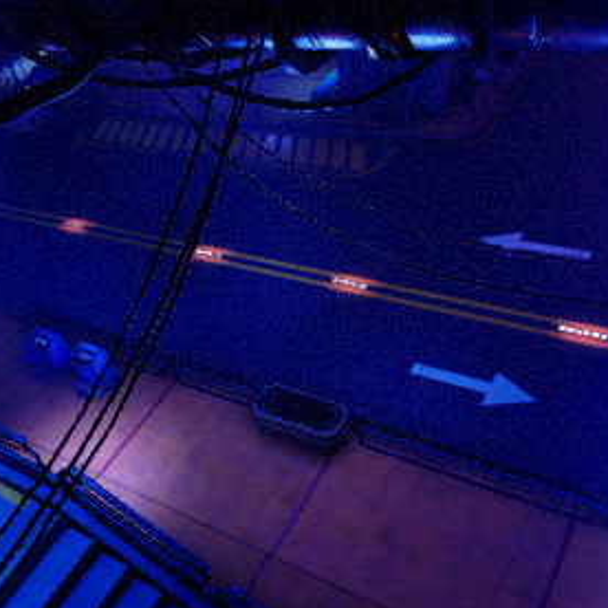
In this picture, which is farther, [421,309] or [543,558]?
[421,309]

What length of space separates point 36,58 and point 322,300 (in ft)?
37.5

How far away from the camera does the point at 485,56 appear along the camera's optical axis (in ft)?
22.0

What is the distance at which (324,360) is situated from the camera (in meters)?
19.3

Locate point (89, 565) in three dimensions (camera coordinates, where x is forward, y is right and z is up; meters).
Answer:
(11.00, -3.59, -4.37)

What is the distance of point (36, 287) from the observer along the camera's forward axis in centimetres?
2357

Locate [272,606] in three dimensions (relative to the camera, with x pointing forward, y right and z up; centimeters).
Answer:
(1393, -69, -617)

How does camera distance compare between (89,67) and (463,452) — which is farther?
(463,452)

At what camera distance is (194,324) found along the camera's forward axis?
21047 mm

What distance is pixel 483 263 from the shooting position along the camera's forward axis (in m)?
21.6

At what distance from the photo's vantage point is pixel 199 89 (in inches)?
1303

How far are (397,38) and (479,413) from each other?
39.2 feet

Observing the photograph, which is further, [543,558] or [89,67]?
[543,558]

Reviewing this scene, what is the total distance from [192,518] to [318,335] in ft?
21.7

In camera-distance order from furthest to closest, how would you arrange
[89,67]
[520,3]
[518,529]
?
[518,529] > [520,3] > [89,67]

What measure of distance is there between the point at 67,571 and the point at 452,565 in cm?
774

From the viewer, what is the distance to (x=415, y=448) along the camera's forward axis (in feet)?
54.5

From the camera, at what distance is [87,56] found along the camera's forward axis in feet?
14.5

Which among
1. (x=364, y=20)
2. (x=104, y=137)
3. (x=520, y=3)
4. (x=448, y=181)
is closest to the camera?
(x=520, y=3)

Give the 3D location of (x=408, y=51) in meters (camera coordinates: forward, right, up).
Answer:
(7.37, 0.92, 2.40)

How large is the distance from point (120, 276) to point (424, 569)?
14.0m

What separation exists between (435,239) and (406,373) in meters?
5.62

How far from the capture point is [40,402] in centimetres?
1903
